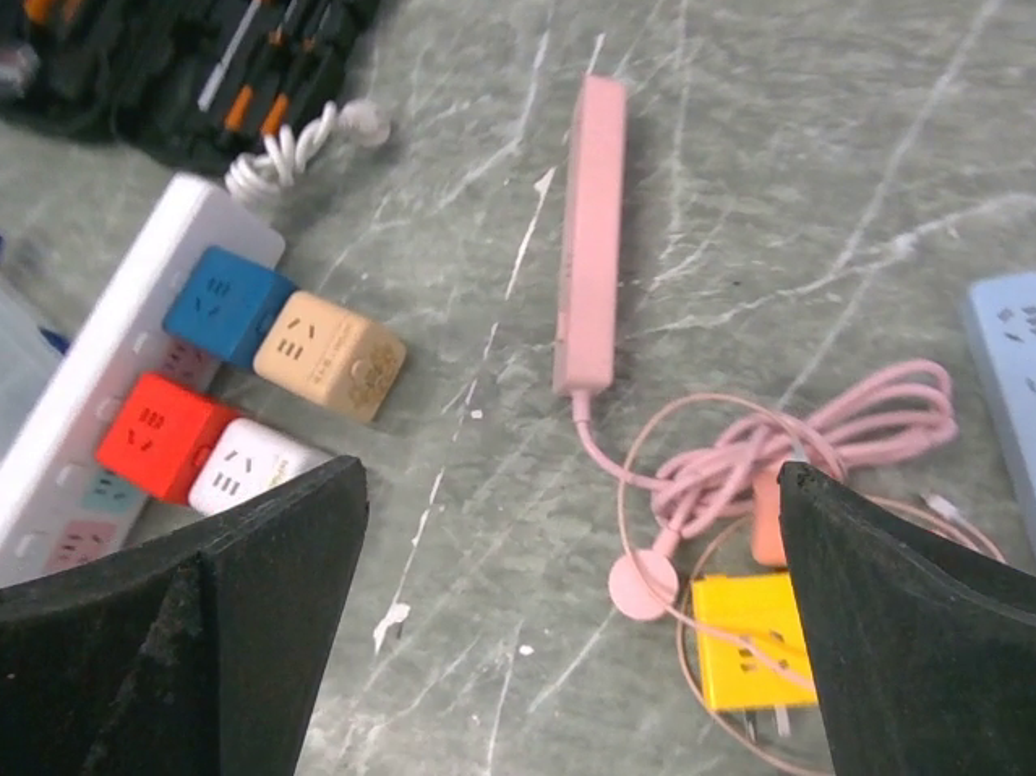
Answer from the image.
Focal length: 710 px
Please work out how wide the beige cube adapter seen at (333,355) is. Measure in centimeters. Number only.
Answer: 7.5
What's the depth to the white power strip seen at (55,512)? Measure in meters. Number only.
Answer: 0.394
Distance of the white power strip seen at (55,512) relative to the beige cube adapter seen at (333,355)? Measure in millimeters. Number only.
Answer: 181
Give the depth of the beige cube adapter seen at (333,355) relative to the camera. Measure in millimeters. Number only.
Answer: 396
